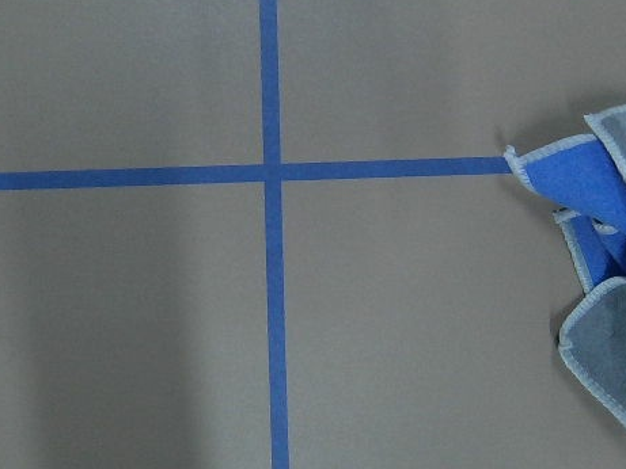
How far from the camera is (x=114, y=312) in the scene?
0.36 meters

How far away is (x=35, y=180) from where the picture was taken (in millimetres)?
359

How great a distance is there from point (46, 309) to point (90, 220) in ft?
0.19

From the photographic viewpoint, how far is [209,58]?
1.191 feet

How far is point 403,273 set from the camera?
1.207ft

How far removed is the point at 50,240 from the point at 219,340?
0.373 ft

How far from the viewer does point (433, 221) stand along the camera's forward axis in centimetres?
36.9

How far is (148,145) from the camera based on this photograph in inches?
14.23

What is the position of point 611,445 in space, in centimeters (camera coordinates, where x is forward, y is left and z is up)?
(37.4, -17.7, -12.6)

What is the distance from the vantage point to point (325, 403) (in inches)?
14.39

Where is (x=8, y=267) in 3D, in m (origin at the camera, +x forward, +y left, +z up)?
(0.358, 0.176, -0.019)

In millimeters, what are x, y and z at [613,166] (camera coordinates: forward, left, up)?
(331, -154, 35)

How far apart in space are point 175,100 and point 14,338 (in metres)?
0.17

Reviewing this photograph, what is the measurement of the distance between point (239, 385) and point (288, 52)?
0.642 ft

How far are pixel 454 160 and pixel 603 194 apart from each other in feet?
0.27

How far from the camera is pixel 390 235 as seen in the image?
1.206ft

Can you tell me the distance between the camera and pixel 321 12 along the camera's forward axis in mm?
366

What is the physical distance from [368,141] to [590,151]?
117 mm
